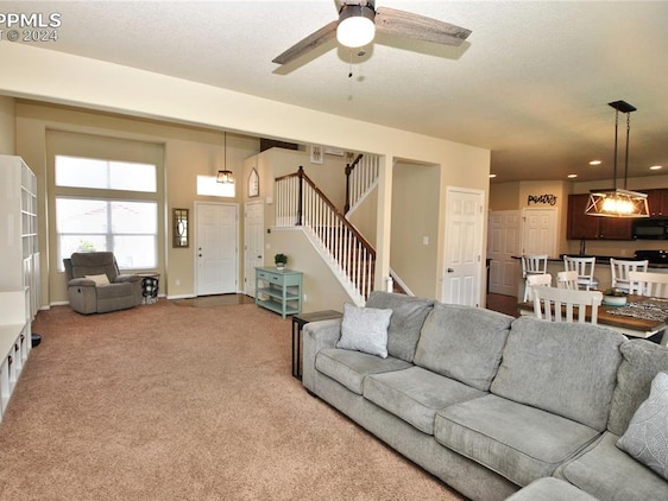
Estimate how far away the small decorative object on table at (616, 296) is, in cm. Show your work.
Endpoints: (602, 297), (627, 297)
Real span ≈ 22.0 cm
Span in pixels = 627 - 602 = 25 px
Focal length ≈ 370 px
Depth = focal length * real span / span in pixels = 370 * 22.0 / 25 = 325.6 cm
